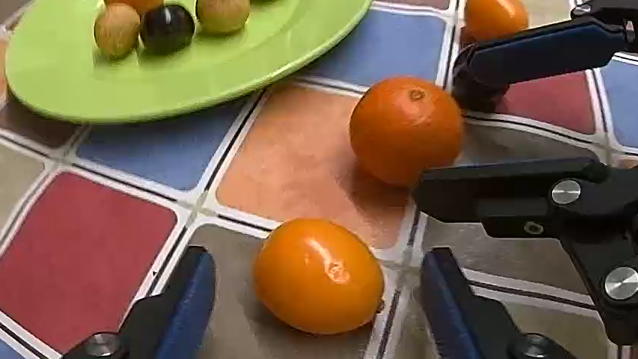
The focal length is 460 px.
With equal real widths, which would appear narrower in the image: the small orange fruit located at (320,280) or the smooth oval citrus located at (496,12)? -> The smooth oval citrus.
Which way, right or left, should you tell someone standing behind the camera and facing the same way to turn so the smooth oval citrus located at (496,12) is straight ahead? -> Right.
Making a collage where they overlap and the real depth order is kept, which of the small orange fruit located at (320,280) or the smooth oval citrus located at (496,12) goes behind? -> The smooth oval citrus.
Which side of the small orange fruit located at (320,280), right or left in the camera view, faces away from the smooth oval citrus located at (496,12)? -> Left.
